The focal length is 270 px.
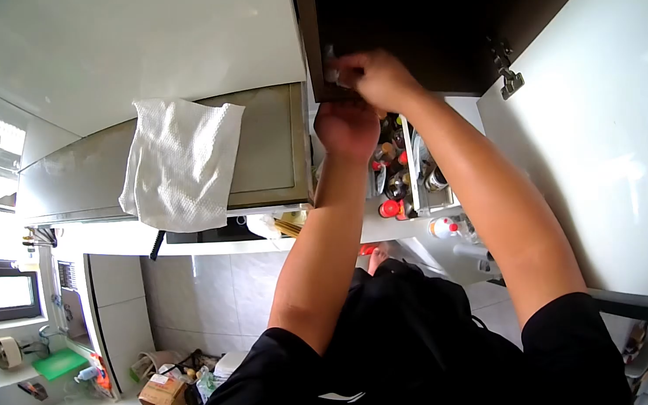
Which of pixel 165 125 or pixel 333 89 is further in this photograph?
pixel 333 89

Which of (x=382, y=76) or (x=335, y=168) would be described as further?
(x=335, y=168)

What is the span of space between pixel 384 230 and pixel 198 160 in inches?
33.55

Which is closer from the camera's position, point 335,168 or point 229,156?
point 229,156

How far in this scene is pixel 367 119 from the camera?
42.0cm

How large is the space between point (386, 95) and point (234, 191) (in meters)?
0.23

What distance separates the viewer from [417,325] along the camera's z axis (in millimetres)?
304

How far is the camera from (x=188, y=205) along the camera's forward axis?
311mm

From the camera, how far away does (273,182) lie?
1.042 ft

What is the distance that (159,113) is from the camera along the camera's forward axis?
31.6cm

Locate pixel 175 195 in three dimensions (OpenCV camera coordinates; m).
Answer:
(-0.194, -0.007, 0.312)

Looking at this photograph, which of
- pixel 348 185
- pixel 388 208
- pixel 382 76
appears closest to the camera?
pixel 382 76

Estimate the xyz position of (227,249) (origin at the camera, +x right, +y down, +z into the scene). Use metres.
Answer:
(-0.454, 0.222, 1.196)

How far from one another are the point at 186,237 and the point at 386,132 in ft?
3.35

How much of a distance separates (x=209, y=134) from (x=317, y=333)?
0.29 meters

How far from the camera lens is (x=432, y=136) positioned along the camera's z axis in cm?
31.3

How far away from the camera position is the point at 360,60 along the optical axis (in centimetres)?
32.8

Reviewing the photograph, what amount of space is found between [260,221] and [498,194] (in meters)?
0.87

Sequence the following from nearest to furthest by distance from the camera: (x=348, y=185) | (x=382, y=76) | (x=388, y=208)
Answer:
(x=382, y=76) < (x=348, y=185) < (x=388, y=208)

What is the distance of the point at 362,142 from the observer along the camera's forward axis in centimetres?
39.4

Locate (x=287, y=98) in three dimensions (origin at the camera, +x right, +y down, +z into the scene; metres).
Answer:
(-0.048, -0.134, 0.330)

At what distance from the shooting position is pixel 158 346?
5.144ft

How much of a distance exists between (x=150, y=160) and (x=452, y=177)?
414 mm
